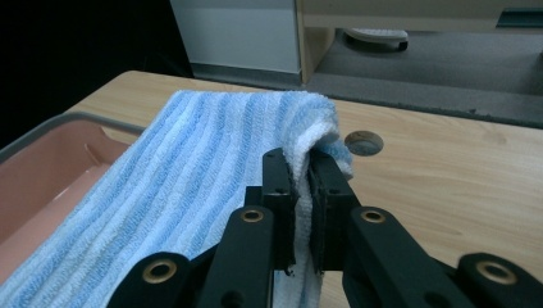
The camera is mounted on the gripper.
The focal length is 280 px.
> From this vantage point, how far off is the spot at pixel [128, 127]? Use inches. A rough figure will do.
12 in, roughly.
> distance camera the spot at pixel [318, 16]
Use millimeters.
Looks like 1292 mm.
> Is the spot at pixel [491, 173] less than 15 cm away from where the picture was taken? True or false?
false
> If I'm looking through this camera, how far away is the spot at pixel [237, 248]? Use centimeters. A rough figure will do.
The spot at pixel [237, 248] sits about 6 cm away.
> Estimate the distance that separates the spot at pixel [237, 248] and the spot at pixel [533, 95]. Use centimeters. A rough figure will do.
They're about 169 cm apart.
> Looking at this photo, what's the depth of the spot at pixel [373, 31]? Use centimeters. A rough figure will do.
Depth: 167 cm.
